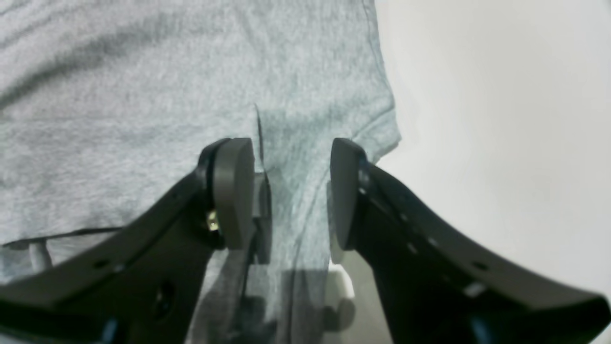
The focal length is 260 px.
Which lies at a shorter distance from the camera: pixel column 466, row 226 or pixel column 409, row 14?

pixel column 466, row 226

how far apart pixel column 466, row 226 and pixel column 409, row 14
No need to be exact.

roughly 14 centimeters

